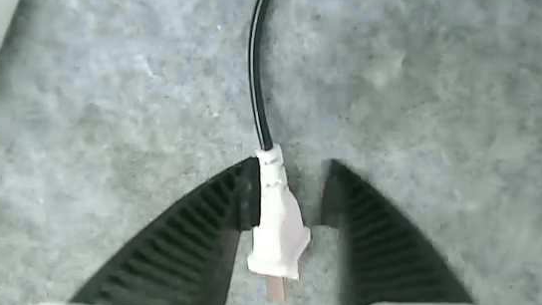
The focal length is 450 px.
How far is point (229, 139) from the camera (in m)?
0.15
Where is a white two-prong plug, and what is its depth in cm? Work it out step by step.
Pixel: (276, 224)
Edge pixels: (276, 276), (285, 168)
Size in the image = √((285 − 276)² + (276 − 168)²) = 108 px
True size ≈ 3.8 cm
Distance from the camera = focal length × true size / size in the image = 450 × 3.8 / 108 = 15.8 cm
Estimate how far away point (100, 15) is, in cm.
13.2
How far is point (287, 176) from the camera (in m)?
0.15
